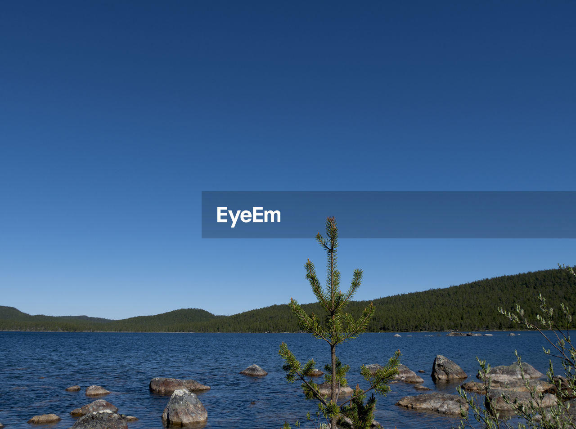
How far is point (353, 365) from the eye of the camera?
5066 centimetres

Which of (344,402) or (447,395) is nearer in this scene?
(344,402)

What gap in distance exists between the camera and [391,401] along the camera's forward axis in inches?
1113

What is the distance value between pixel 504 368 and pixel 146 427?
2865 centimetres

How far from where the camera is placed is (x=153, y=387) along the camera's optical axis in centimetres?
3344

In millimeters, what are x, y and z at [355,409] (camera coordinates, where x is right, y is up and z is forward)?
(1298, -3764, 7266)

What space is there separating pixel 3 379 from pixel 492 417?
5143cm

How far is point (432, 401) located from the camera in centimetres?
2569

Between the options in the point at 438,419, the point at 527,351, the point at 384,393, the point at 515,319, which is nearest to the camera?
the point at 515,319

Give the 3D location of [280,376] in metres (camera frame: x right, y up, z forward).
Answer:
(-0.87, -18.96, 44.12)

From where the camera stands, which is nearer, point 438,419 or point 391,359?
point 391,359

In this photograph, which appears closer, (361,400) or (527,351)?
(361,400)

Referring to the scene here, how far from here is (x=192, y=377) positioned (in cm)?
4266

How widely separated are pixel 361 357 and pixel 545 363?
26208 mm

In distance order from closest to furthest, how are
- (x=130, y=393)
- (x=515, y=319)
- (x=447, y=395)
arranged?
1. (x=515, y=319)
2. (x=447, y=395)
3. (x=130, y=393)

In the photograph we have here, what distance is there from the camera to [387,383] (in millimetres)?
7285

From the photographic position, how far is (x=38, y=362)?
60.4 meters

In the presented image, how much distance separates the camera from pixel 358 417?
722 centimetres

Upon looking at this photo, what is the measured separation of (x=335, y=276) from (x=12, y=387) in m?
42.3

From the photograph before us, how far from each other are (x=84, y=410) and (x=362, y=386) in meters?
22.8

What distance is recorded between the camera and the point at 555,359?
5444cm

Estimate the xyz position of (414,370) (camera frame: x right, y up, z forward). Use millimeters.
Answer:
(15495, -19141, 46219)

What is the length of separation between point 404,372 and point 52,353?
2947 inches
